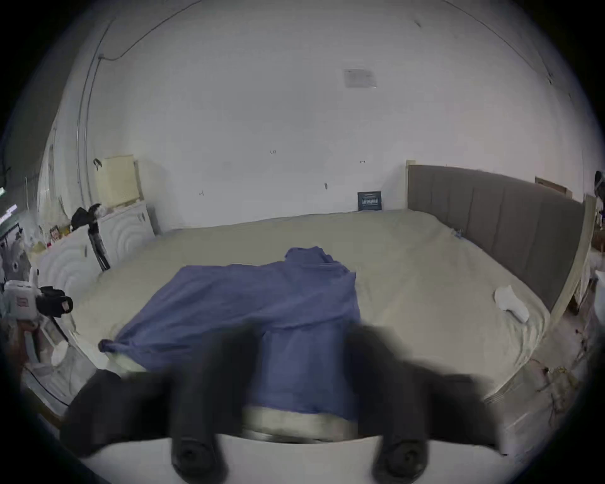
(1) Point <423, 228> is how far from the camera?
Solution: About 688 mm.
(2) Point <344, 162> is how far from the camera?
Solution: About 1133 mm.
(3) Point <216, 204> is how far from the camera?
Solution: About 1297 mm.
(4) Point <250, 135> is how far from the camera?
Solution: About 1084 mm.
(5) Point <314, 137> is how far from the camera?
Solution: About 1075 mm.
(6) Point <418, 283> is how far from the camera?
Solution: About 415 mm.
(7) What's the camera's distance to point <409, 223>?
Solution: About 787 mm from the camera.
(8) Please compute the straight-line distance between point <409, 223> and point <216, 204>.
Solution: It comes to 1337 mm.
